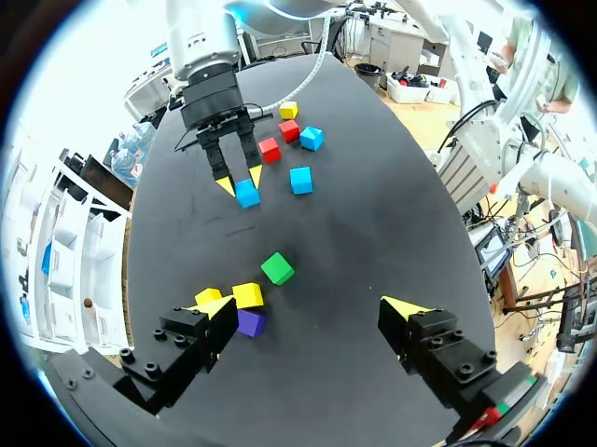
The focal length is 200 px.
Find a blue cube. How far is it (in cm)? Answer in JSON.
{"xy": [301, 182], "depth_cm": 28.9}
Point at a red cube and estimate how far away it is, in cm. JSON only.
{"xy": [268, 146], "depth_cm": 32.2}
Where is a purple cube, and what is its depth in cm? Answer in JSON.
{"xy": [252, 323], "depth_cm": 22.2}
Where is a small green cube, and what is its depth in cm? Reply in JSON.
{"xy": [278, 270], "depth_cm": 24.6}
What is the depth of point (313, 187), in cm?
31.6
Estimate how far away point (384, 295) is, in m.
0.245
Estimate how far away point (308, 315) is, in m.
0.247
